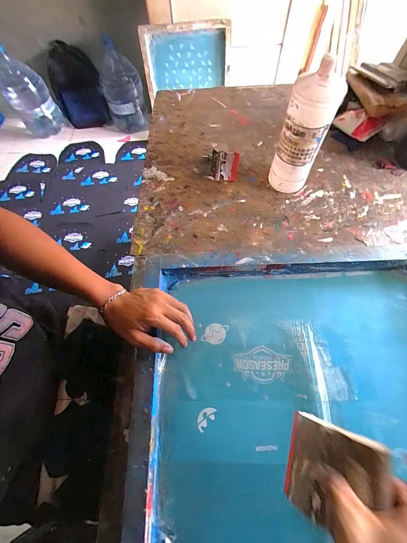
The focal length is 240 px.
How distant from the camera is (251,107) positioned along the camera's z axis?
0.713 metres

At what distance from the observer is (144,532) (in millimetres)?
282

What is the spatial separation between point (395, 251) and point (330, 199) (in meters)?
0.177

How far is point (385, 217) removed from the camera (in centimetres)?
51.6

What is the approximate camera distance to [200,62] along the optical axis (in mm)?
1280

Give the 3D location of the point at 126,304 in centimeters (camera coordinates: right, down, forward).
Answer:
(-11.7, 5.0, 36.8)

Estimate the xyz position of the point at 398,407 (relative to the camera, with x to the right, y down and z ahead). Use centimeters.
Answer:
(29.2, 20.2, 36.1)

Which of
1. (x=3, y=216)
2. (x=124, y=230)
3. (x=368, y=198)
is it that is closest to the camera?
(x=3, y=216)

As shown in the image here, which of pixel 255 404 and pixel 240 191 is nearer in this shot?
pixel 255 404

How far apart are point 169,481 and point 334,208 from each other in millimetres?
578

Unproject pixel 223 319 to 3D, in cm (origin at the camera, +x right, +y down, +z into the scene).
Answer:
(3.5, 8.5, 43.0)

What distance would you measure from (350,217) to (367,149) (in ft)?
0.687

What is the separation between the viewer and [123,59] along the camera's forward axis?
52.90 inches

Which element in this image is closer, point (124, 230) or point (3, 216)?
point (3, 216)

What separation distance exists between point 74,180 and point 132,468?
1.562 meters

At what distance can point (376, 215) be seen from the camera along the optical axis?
20.52 inches

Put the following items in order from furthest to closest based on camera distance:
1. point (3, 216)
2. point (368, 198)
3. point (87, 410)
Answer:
1. point (368, 198)
2. point (87, 410)
3. point (3, 216)

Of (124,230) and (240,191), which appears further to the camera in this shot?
(124,230)

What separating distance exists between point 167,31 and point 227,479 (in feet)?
5.337

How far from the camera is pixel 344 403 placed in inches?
14.43

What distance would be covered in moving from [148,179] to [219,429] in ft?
1.774

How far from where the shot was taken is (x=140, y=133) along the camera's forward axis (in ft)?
5.158

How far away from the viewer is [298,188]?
54.4 centimetres
